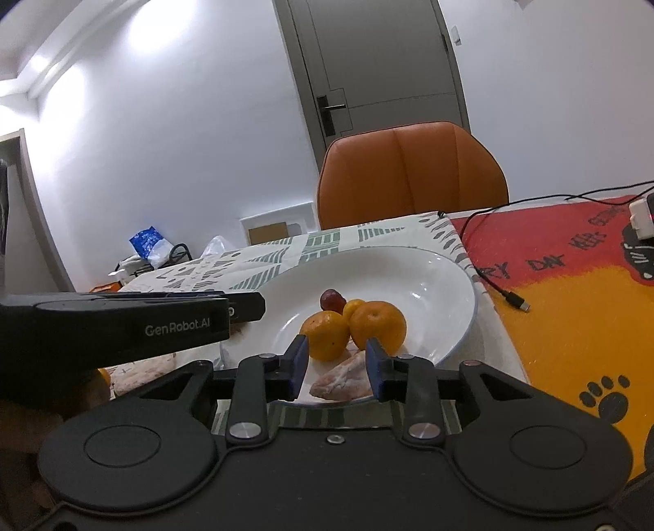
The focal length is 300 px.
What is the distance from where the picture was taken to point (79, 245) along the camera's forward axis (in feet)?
6.47

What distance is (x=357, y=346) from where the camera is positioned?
0.709 ft

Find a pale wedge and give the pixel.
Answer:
(343, 378)

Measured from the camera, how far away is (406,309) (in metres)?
0.26

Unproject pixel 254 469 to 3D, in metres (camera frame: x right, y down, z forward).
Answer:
(-0.015, 0.036, 0.045)

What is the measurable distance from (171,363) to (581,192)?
1028 millimetres

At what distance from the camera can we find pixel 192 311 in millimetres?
108

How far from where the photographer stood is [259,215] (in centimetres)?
174.1

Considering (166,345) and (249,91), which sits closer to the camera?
(166,345)

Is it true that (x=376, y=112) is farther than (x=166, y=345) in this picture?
Yes

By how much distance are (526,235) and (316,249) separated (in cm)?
30.6

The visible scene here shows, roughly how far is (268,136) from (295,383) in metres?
1.71

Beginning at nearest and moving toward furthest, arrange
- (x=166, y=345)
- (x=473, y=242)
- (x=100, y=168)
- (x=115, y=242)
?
(x=166, y=345), (x=473, y=242), (x=100, y=168), (x=115, y=242)

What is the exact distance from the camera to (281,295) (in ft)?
0.99

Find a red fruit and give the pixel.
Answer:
(331, 299)

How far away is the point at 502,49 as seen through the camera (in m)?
0.80

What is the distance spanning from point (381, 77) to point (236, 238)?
1282 millimetres

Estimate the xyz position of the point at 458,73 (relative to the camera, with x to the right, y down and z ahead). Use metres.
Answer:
(0.669, -1.069, 1.309)

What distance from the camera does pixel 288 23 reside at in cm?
126.6
